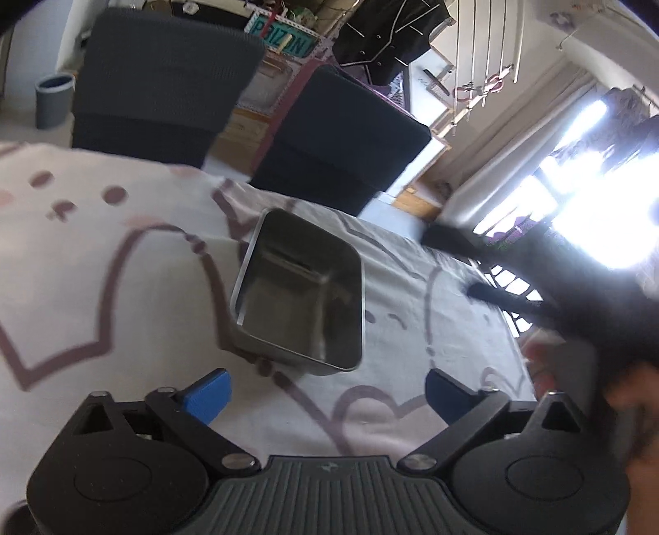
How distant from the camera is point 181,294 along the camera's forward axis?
0.219 meters

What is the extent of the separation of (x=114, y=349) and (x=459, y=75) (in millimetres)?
2192

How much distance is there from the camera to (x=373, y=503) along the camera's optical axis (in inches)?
1.84

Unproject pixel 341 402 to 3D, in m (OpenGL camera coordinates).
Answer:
(0.011, -0.086, -0.252)

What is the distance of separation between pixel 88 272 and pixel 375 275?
30.7cm

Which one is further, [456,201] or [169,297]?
[456,201]

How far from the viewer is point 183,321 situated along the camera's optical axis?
21.0cm

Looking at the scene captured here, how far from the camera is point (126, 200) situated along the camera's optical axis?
0.744 ft

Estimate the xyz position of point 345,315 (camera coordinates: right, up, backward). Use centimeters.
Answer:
(1.5, -1.3, -26.5)

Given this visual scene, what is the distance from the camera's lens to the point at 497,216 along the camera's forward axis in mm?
2489

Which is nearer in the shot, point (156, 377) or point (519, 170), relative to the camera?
point (156, 377)

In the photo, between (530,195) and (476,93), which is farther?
(530,195)

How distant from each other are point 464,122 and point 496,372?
266.7 cm

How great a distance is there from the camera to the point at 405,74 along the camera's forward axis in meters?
1.416

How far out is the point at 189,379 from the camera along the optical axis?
191 mm

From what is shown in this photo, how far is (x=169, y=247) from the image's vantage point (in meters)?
0.232

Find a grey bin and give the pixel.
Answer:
(54, 98)

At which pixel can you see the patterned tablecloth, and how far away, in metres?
(103, 255), 0.192 metres

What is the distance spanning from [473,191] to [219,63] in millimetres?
2481

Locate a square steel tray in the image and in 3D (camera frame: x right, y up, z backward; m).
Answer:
(302, 294), at (-0.024, 0.006, -0.291)
